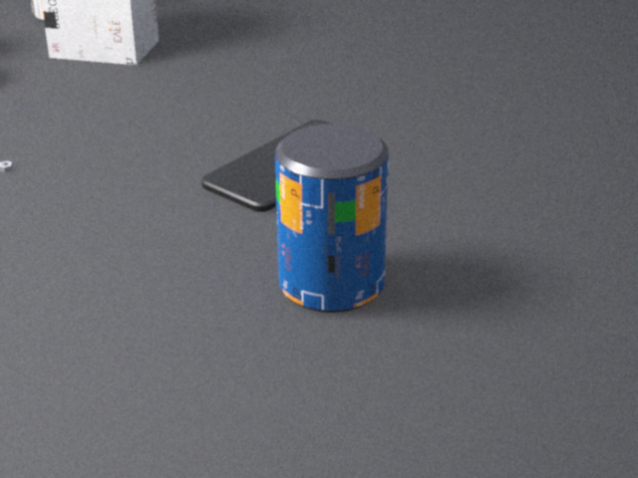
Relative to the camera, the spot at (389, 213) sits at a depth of eighty-six centimetres.
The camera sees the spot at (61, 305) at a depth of seventy-six centimetres.
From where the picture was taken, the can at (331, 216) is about seventy centimetres away.
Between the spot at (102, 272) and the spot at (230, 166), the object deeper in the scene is the spot at (230, 166).
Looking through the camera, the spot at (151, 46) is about one hundred fifteen centimetres away.
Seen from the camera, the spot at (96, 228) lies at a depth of eighty-four centimetres.
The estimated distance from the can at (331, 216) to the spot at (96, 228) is twenty-three centimetres.
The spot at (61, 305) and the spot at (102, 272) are five centimetres apart.
